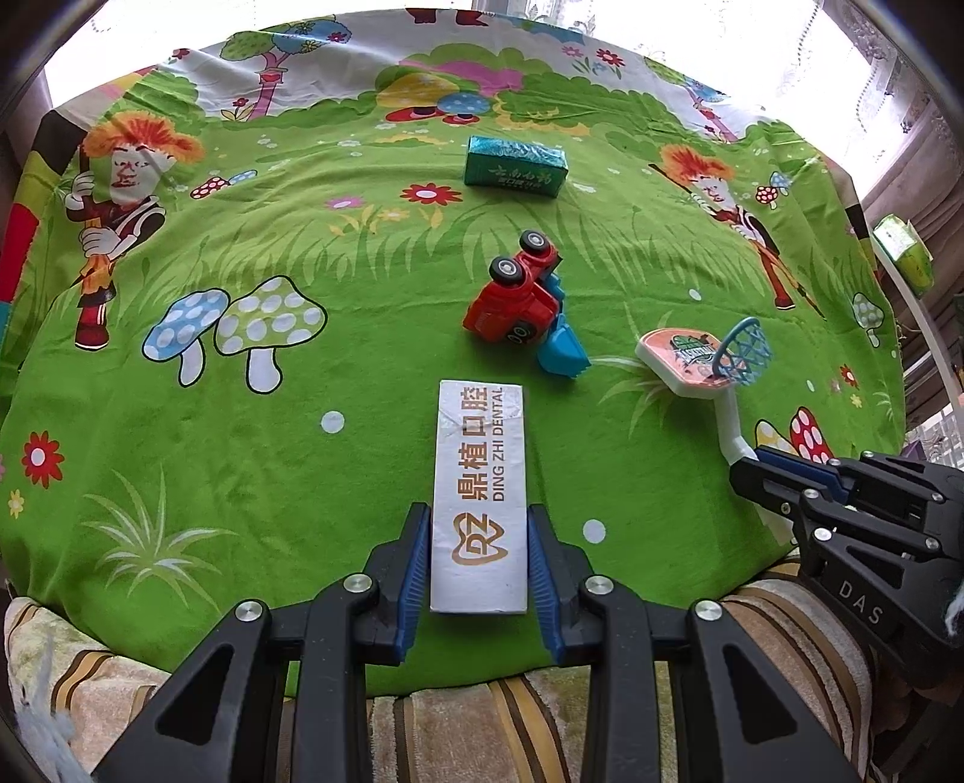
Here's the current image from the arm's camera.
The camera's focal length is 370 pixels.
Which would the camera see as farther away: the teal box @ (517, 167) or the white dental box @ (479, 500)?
the teal box
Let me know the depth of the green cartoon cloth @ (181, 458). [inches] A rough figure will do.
about 5 inches
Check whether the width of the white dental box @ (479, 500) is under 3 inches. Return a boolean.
true
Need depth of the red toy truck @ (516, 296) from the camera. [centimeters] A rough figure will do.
about 14 centimeters
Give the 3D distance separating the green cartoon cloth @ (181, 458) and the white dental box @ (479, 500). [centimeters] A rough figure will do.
about 13 centimeters
